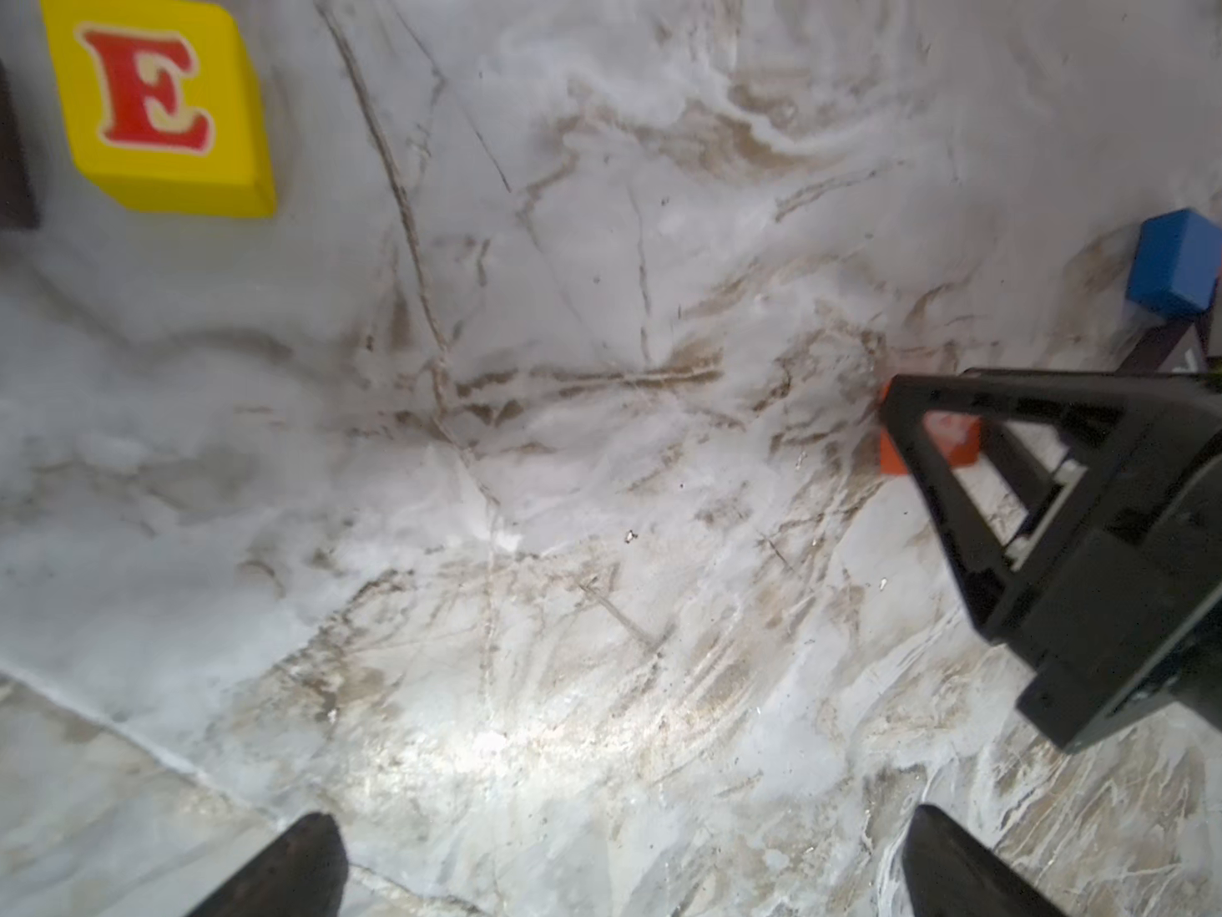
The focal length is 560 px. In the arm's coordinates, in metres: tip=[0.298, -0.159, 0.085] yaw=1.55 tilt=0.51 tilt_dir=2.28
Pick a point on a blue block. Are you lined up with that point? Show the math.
Blue block: pixel (1176, 258)
Spot straight below the gripper: (528, 673)
Offset right in the picture ≈ 0.251 m
Offset up in the picture ≈ 0.125 m
Picture right, in the arm's axes = (cos(yaw), sin(yaw)) = (cos(1.55), sin(1.55)) = (0.021, 1.000)
Picture up, in the arm's axes = (-sin(yaw), cos(yaw)) = (-1.000, 0.021)
Move = offset right × picture right + offset up × picture up = 0.251 × (0.021, 1.000) + 0.125 × (-1.000, 0.021) = (-0.120, 0.254) m
Goal = tip + move = (0.298, -0.159) + (-0.120, 0.254) = (0.178, 0.095) m
Length of the move = √((-0.120)² + 0.254²) = 0.281 m
Lined up (within 0.02 m)? 0.281 ≥ 0.02, so no
